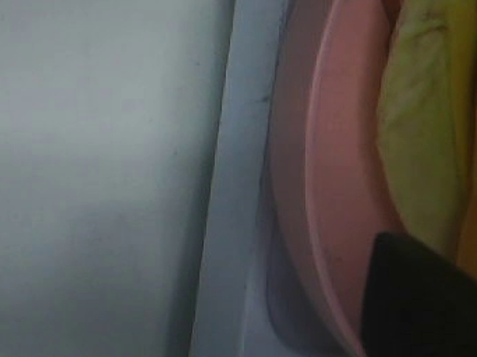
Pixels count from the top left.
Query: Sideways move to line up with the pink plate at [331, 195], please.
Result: 0.057 m to the right or so.
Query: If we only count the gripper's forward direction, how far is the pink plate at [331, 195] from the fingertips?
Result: Around 0.105 m to go.
